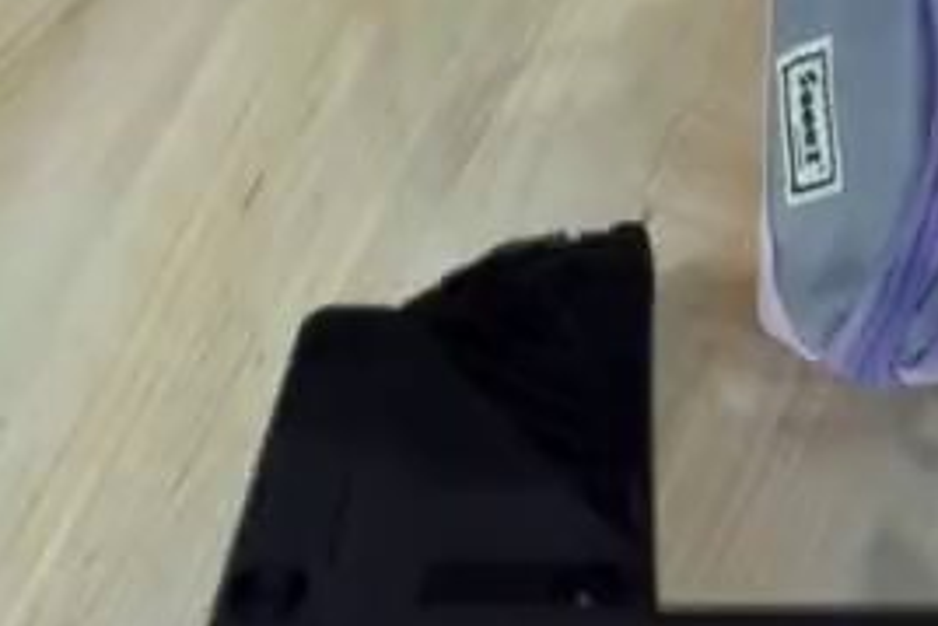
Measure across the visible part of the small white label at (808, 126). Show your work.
Physical size: about 4.0 cm
Opposite edges: (803, 44), (813, 201)
Size in the image = sqrt((813 - 803)^2 + (201 - 44)^2) = 157 px
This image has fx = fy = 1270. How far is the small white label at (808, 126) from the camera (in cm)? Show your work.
Distance from the camera = focal length * physical size / size in the image = 1270 * 4.0 / 157 = 32.4 cm
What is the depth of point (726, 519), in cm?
35.5
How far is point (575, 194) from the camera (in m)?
0.379
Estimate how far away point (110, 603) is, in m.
0.371
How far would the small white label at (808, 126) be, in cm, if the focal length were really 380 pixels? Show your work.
Distance from the camera = focal length * physical size / size in the image = 380 * 4.0 / 157 = 9.7 cm
